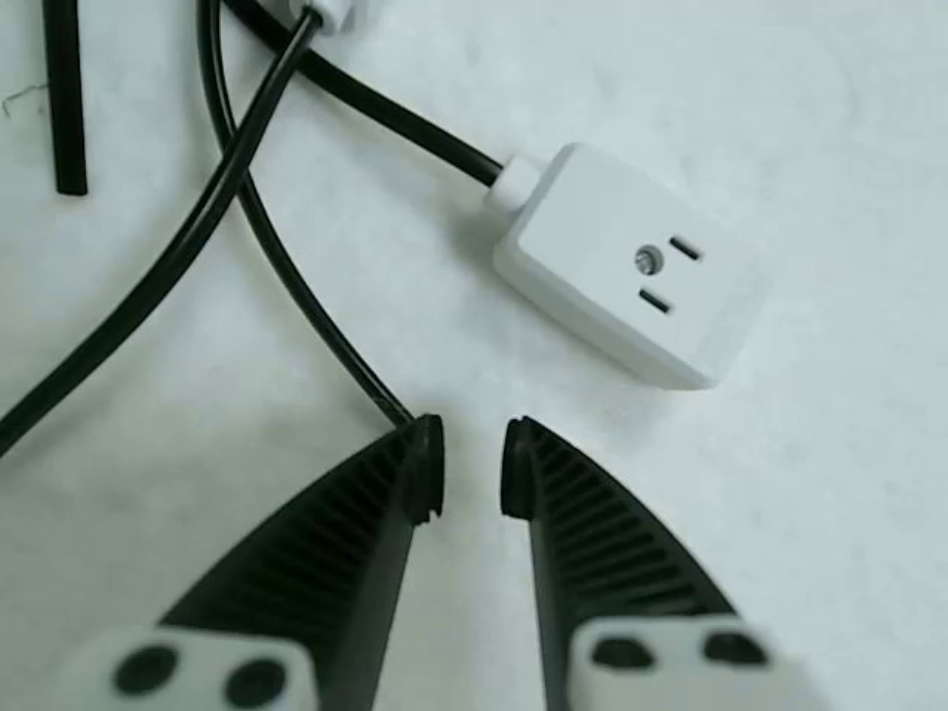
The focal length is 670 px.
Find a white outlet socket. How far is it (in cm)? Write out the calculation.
Location: (628, 283)
Edges: (527, 200), (742, 341)
Span in pixels = sqrt((742 - 527)^2 + (341 - 200)^2) = 257 px
Real span ≈ 5.6 cm
Distance = focal length * real span / span in pixels = 670 * 5.6 / 257 = 14.6 cm
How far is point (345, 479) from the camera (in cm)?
11.1
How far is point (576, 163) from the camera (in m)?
0.145
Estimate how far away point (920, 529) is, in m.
0.185
